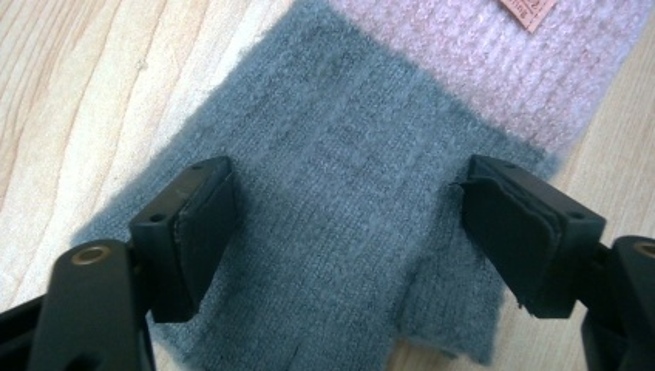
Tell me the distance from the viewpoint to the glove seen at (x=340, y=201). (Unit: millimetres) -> Approximately 96 millimetres
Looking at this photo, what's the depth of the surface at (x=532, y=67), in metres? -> Approximately 0.107 metres
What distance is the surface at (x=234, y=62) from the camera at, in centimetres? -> Approximately 11.9 centimetres
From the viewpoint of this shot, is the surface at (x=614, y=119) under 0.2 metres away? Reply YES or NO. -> YES
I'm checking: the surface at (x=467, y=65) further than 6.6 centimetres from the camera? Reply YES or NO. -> YES
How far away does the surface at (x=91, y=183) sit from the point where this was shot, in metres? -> Approximately 0.110 metres
